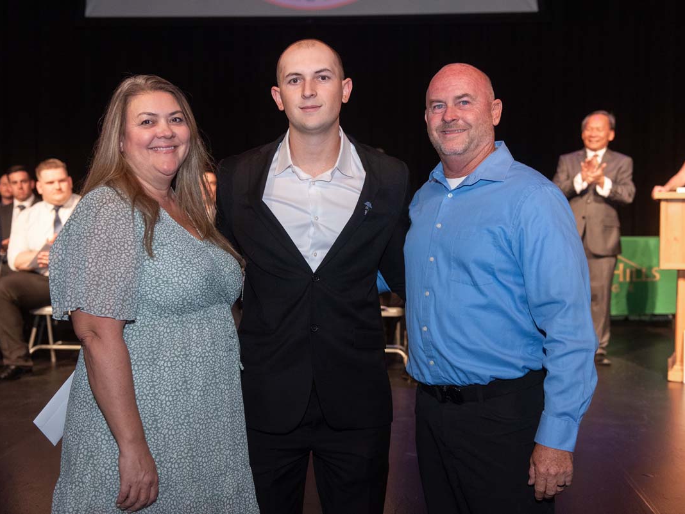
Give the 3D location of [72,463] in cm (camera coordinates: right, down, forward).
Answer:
(-66, 50, 168)

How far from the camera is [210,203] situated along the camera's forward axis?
211 centimetres

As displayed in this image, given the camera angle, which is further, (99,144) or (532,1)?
(532,1)

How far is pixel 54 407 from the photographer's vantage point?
1885mm

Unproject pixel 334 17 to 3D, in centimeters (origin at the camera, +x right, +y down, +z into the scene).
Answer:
(-9, -278, 805)

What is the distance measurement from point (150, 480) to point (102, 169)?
0.80 metres

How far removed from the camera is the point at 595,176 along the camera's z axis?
19.1ft

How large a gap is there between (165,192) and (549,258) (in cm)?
107

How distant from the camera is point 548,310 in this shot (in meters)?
1.80

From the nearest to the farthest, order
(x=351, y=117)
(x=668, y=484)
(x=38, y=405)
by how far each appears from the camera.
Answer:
(x=668, y=484) → (x=38, y=405) → (x=351, y=117)

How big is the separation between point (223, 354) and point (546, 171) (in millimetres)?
7677

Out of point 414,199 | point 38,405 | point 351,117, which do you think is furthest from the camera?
point 351,117

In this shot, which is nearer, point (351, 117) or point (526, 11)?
point (526, 11)

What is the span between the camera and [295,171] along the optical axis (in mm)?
2131

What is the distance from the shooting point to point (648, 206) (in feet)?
30.0

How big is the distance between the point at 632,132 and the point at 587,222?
364 cm

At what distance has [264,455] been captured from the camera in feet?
6.72

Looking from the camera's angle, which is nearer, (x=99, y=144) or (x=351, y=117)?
(x=99, y=144)

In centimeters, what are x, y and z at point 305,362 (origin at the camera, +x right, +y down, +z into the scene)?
(-11, 30, 201)

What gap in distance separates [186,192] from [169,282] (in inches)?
16.2

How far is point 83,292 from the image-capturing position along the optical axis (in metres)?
1.62

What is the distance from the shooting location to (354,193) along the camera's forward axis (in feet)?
6.97

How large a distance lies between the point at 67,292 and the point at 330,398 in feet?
2.59
